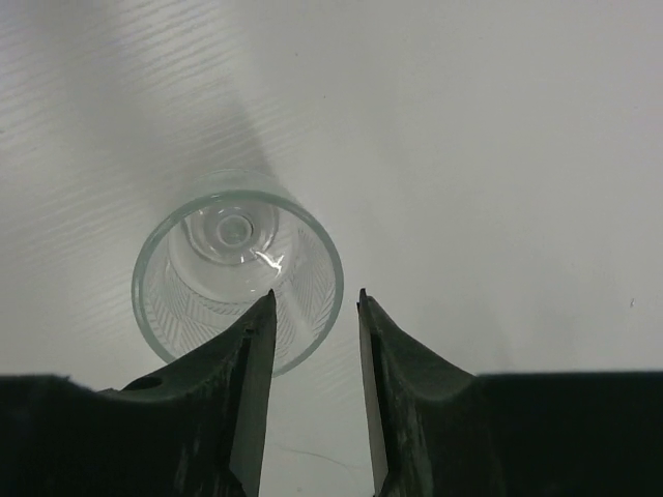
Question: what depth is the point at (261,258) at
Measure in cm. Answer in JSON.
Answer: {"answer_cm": 24.7}

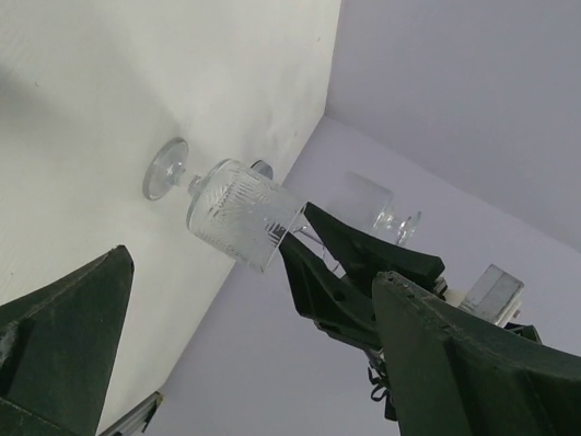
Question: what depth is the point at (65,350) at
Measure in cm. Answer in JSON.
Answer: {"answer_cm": 9.6}

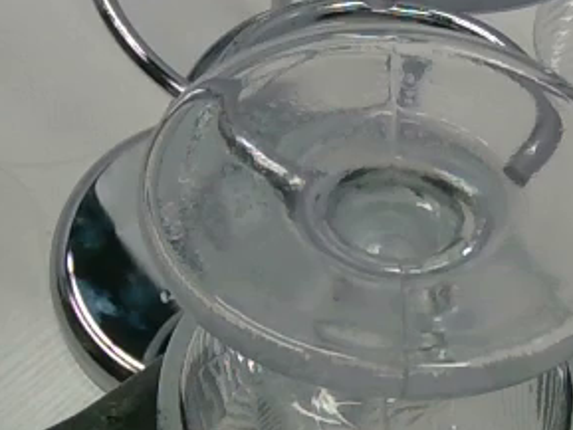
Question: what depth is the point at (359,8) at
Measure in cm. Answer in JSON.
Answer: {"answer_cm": 12.3}

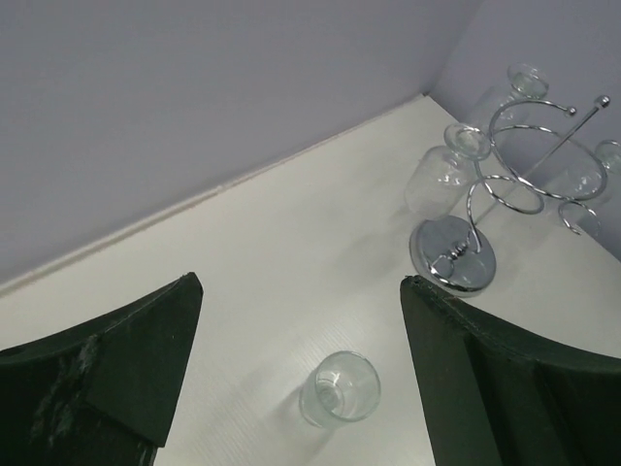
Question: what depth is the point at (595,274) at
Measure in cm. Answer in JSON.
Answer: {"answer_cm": 68.3}

